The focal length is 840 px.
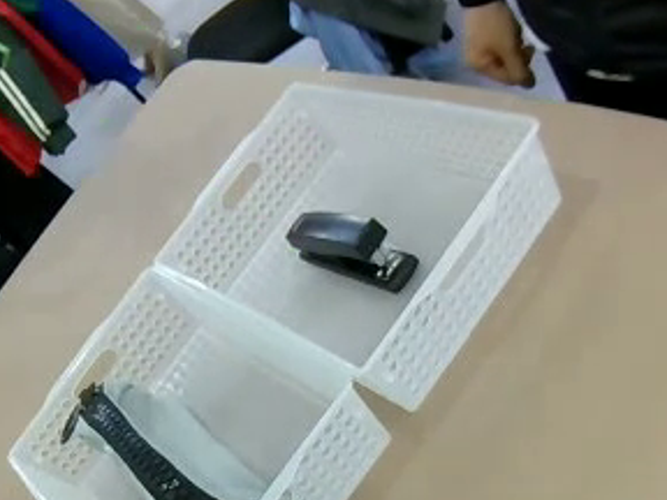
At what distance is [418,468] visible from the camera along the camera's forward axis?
1.751 feet

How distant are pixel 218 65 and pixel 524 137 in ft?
1.98

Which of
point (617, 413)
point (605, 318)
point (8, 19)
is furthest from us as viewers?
point (8, 19)

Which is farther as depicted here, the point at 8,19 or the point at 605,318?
the point at 8,19

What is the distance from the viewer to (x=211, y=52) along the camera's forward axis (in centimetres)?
236.4

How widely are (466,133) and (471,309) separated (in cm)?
13.9

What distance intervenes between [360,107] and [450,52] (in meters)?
1.81

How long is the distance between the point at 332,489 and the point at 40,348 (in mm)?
501

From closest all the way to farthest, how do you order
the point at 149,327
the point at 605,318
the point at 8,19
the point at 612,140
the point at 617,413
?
the point at 617,413 → the point at 605,318 → the point at 612,140 → the point at 149,327 → the point at 8,19

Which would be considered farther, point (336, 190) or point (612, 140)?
point (336, 190)

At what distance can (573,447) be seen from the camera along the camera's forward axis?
0.48 metres

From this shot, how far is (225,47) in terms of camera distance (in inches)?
91.80

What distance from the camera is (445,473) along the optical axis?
51.8 centimetres

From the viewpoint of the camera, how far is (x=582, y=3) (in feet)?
2.24

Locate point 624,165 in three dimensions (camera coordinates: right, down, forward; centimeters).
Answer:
(21.2, -6.6, 59.1)

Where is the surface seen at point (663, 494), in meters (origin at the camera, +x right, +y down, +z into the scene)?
(0.187, 0.128, 0.431)

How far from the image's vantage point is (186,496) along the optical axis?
515 millimetres

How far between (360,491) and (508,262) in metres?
0.19

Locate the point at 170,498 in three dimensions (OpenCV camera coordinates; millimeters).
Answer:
(-104, 159, 516)

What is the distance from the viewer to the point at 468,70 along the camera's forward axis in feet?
7.87

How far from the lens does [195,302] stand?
0.69 meters

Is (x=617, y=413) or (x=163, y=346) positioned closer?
(x=617, y=413)

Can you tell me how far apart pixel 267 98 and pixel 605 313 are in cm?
52.6
